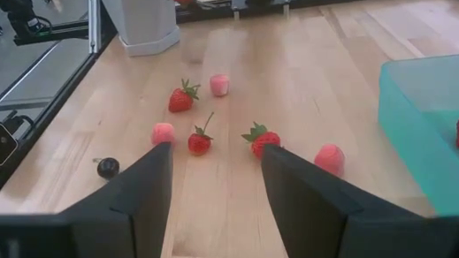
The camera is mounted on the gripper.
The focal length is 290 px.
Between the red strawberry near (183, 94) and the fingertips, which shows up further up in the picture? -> the red strawberry near (183, 94)
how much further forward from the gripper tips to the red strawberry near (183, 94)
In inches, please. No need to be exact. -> 12 inches
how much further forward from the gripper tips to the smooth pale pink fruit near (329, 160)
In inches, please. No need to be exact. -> 6 inches
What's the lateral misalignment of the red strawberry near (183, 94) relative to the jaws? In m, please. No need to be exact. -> 0.03 meters left
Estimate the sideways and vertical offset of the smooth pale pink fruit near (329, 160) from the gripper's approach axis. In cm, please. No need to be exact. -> 12 centimeters right; 9 centimeters down
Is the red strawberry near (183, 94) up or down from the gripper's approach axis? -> down
